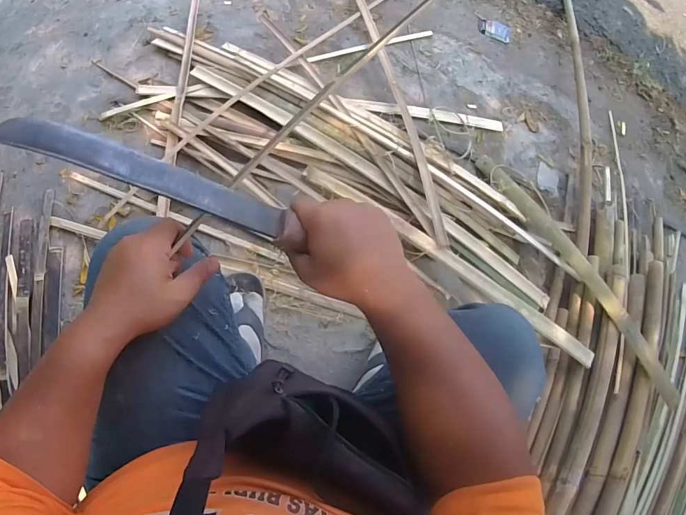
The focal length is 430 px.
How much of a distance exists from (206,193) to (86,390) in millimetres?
202

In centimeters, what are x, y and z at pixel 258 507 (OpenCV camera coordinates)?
(-5.4, 19.5, 29.0)

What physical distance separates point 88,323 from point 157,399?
0.121 meters

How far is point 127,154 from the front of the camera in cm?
32.8

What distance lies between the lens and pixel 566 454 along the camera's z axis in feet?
2.596

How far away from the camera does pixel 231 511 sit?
281 mm

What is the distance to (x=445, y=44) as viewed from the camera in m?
1.134

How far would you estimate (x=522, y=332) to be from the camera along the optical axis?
0.440 metres

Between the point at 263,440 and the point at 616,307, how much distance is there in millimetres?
877

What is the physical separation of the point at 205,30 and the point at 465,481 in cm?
116.8

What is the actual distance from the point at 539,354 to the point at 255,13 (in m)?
1.115

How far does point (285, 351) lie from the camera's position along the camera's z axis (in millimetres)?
801

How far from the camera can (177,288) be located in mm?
364

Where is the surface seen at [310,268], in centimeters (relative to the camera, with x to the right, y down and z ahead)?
(-3.0, 1.0, 39.5)

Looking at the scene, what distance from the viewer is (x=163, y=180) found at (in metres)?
0.344

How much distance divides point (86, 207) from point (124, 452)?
60.8 centimetres

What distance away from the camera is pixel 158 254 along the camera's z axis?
351mm

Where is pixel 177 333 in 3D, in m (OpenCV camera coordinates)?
(-0.164, 0.077, 0.404)
